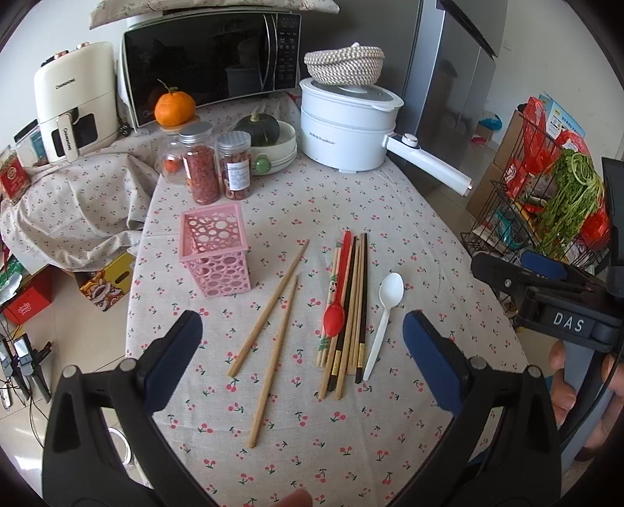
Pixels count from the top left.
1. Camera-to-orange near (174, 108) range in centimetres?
34.5cm.
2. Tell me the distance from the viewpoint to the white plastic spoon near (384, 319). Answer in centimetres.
28.7cm.
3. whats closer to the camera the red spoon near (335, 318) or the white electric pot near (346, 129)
The red spoon.
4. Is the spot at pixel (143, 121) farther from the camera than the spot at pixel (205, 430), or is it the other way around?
The spot at pixel (143, 121).
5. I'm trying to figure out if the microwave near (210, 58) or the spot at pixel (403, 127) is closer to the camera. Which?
The microwave near (210, 58).
